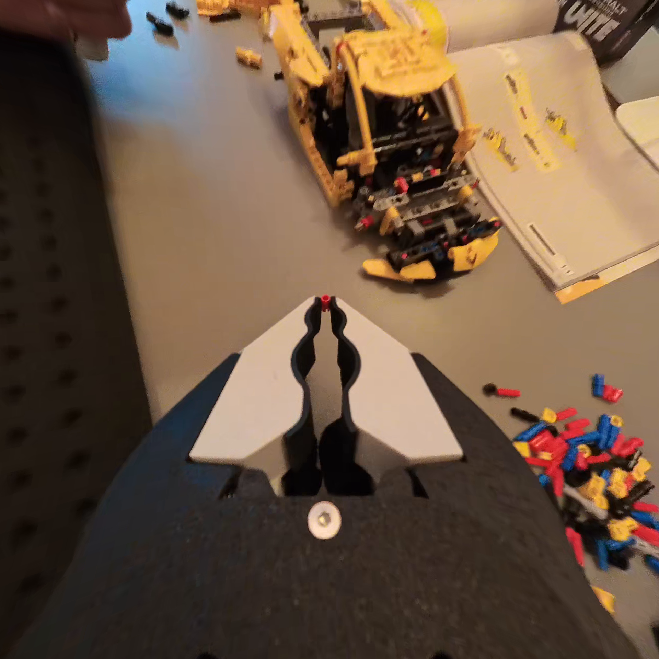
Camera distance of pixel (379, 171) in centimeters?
21.4

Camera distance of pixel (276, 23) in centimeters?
21.5

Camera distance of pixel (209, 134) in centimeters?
23.2

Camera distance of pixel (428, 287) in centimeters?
20.8

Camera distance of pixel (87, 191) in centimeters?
18.7

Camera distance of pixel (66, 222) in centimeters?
17.2

